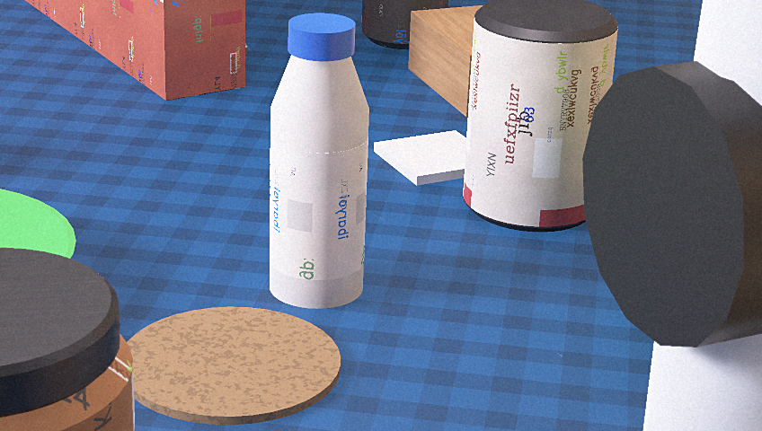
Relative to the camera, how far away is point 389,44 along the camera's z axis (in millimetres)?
1086

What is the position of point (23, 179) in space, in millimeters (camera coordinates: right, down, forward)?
(-197, -20, 859)

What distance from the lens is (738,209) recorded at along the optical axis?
38.8 cm

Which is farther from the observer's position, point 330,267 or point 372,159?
point 372,159

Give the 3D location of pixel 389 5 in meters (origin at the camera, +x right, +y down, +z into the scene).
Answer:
(0.006, -0.144, 1.073)

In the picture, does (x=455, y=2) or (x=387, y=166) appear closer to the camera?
(x=387, y=166)

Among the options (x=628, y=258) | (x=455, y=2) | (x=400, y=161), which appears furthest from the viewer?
(x=455, y=2)

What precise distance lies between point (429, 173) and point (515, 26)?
0.123 meters

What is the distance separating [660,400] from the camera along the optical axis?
45.6 cm

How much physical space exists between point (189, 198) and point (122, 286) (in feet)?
0.355

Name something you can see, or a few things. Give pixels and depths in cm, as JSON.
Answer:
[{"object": "tile", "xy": [426, 156], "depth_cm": 89.6}, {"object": "coaster", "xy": [232, 365], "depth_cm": 67.3}]

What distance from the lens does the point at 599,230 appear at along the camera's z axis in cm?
45.0

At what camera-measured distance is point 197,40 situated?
975 mm

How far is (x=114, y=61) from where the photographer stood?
1037 mm

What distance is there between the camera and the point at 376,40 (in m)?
1.091

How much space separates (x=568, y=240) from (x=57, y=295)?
0.428 meters

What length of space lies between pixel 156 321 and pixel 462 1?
0.557 m

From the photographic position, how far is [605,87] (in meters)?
0.800
